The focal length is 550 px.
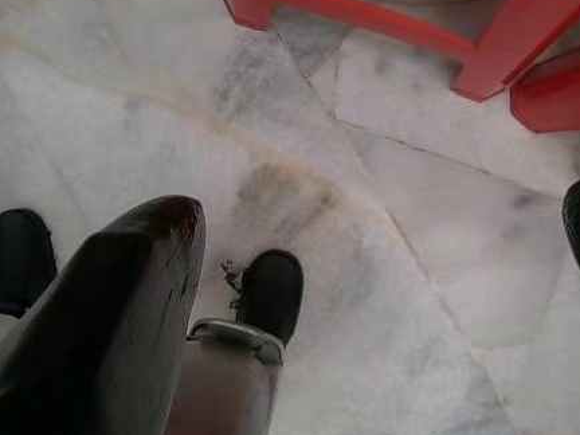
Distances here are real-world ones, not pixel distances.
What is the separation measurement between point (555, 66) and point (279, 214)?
34.2 centimetres

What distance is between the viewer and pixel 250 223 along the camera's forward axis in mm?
655

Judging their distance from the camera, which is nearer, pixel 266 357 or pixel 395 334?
pixel 266 357

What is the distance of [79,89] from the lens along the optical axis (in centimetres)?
64.8

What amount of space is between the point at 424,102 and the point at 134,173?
1.163ft

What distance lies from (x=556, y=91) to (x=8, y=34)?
623 millimetres

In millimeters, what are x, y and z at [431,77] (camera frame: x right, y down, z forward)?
(166, -164, 632)

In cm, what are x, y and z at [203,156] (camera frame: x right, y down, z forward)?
(-10.3, -7.2, 65.0)

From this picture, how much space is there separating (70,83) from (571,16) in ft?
1.758

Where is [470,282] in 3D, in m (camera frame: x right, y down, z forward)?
(0.214, 0.077, 0.648)

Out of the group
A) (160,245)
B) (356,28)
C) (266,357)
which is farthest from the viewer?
(356,28)

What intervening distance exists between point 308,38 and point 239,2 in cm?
10.9

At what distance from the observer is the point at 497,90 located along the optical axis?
0.588 m

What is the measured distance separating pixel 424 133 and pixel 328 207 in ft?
0.470

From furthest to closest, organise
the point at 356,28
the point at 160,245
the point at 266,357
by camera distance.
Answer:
the point at 356,28 > the point at 266,357 > the point at 160,245

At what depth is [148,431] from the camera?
3.04 inches

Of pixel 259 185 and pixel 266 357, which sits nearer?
pixel 266 357

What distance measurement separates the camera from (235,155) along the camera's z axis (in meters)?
0.649

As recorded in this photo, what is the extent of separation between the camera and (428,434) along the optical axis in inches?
26.17

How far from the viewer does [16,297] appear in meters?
0.616

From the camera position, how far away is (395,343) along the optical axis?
25.87 inches

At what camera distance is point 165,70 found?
64.3 centimetres
